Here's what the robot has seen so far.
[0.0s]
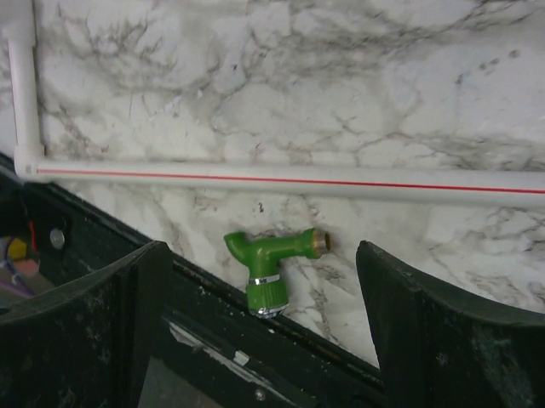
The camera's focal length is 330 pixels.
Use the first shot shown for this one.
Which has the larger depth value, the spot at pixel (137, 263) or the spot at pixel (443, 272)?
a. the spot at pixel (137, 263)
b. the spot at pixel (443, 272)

b

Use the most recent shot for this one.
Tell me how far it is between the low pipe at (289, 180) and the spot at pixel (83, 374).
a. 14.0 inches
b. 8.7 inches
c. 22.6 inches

b

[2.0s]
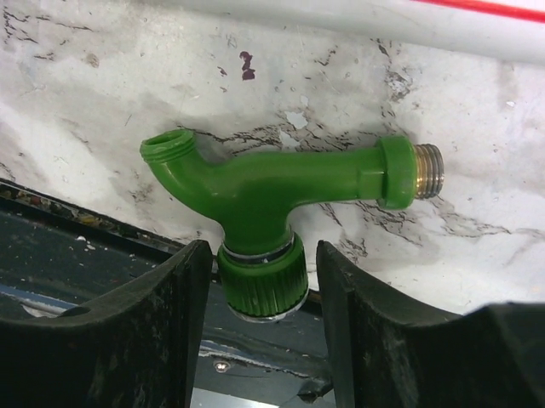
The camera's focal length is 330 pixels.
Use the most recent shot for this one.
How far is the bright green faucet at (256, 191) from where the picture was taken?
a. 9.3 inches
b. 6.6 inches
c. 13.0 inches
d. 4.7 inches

d

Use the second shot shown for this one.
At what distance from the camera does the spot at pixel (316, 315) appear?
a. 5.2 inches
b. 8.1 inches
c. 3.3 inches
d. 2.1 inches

b

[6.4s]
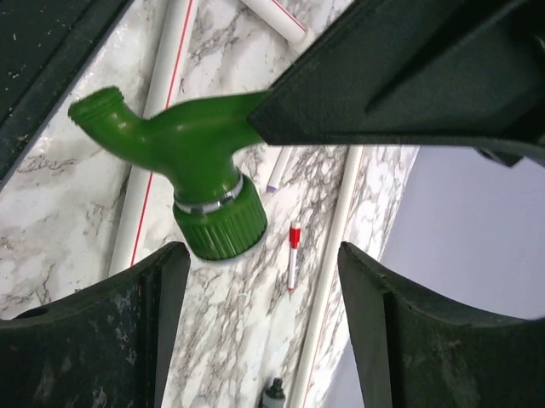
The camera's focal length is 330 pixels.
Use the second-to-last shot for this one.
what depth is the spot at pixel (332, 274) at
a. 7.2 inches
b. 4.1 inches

b

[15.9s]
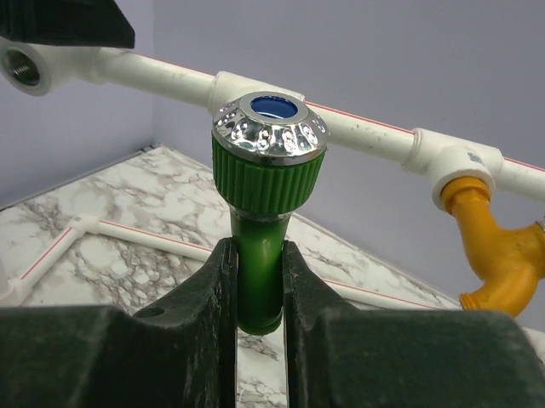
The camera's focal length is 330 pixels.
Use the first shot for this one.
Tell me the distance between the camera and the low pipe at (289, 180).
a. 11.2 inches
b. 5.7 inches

a

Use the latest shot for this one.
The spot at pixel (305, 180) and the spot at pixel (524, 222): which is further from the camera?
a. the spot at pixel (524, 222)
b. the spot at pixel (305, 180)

a

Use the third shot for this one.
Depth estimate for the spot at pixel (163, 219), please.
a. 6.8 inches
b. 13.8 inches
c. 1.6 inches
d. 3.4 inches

b

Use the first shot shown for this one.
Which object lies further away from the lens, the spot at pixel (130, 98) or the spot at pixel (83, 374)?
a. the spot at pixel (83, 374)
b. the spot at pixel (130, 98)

b

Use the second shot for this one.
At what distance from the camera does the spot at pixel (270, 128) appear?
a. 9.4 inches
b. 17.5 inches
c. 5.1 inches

c

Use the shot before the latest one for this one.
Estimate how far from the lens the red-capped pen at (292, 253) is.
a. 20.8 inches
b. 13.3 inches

a

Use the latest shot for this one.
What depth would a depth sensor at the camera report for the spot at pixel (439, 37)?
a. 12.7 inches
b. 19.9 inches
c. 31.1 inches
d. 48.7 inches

b

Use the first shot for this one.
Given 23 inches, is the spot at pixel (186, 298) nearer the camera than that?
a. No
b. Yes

b

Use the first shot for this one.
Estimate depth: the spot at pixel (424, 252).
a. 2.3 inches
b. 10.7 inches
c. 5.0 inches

b

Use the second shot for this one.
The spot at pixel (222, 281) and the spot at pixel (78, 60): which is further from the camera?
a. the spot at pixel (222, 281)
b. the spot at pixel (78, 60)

a

